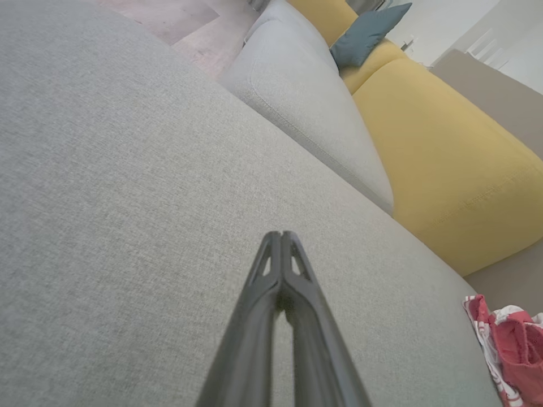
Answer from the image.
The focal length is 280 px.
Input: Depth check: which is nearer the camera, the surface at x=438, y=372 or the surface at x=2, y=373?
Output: The surface at x=2, y=373
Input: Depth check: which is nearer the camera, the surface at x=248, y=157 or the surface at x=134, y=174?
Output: The surface at x=134, y=174
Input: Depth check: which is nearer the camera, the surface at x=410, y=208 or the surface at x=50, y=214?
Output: The surface at x=50, y=214
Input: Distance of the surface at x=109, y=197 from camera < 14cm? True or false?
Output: False
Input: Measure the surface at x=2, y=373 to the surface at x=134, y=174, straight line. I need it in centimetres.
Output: 13.4cm
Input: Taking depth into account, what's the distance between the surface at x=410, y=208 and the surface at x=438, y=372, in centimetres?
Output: 57.4cm
